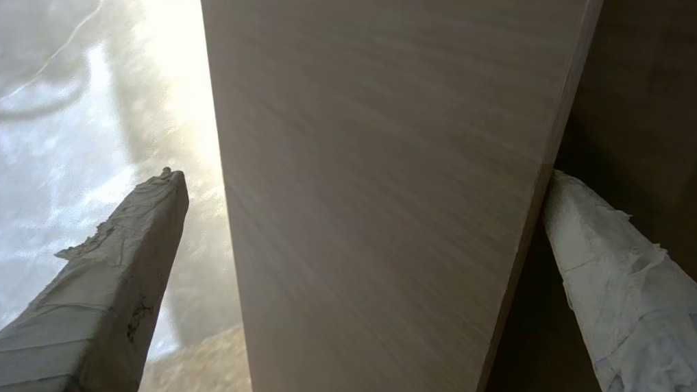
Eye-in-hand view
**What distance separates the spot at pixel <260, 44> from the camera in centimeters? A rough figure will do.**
21 cm.

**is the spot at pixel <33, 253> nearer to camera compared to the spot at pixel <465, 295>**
Nope.

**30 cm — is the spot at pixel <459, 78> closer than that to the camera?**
Yep.

